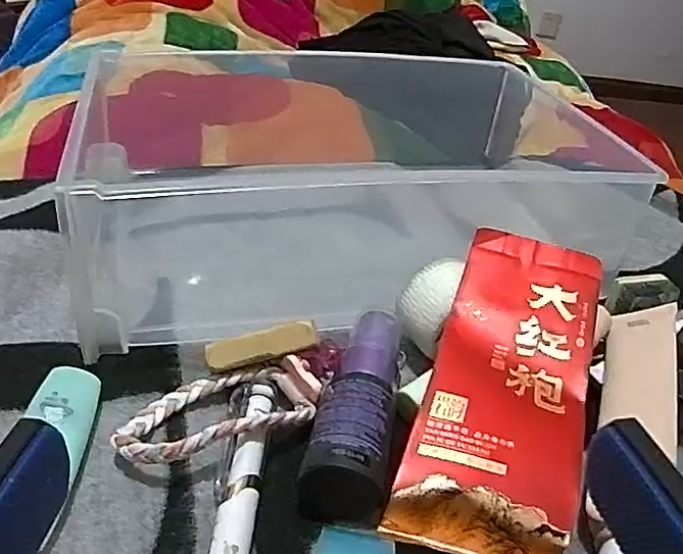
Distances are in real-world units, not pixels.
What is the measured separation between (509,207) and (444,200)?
0.101 ft

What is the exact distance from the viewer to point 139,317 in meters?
0.229

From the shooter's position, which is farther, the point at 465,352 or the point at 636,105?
the point at 636,105

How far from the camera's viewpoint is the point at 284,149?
370 millimetres

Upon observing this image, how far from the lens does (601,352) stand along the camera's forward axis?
0.246 metres

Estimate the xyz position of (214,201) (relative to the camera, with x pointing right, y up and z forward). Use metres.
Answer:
(-0.042, 0.025, 0.207)

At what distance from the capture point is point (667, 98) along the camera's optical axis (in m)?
2.289

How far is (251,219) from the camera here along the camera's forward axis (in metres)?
0.215

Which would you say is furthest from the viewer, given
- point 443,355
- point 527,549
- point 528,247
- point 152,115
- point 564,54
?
point 564,54

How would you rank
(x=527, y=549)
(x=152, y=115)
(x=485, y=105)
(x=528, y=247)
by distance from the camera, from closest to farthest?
1. (x=527, y=549)
2. (x=528, y=247)
3. (x=152, y=115)
4. (x=485, y=105)

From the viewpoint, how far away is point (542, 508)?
16.3 cm

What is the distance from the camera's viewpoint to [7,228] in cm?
27.5

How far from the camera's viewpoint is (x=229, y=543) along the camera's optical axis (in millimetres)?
164

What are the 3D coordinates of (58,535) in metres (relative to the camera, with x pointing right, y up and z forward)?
(-0.085, -0.080, 0.166)

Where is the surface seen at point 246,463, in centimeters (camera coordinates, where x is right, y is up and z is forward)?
(-2.9, -5.9, 18.9)

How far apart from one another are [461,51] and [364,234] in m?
0.687

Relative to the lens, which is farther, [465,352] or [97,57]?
[97,57]

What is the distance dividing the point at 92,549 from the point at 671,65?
266.9 centimetres

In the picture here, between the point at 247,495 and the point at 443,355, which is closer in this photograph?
the point at 247,495

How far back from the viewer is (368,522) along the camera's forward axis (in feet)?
0.607

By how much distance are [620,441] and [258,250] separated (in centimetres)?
15.3

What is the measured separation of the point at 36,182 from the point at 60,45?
1.513 feet

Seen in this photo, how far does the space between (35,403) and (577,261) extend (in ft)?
0.681
